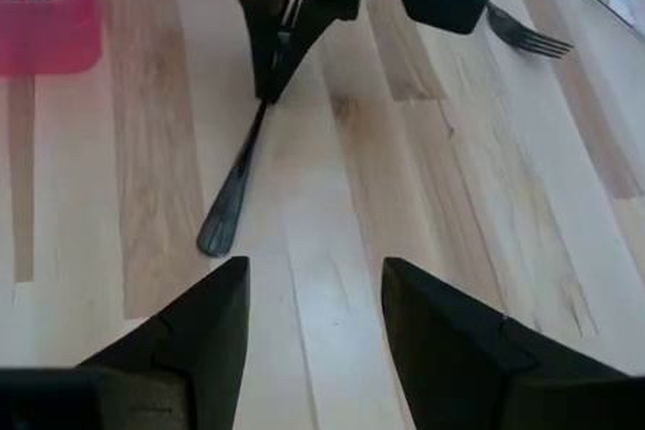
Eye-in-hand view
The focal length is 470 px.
Query: is the slim dark grey fork at (226, 210) left of the jaws
Answer yes or no.
Result: Yes.
Query: Tell me whether the jaws would still fall short of the slim dark grey fork at (226, 210) once pushed 30 cm along their axis. Answer yes or no.
Result: No.
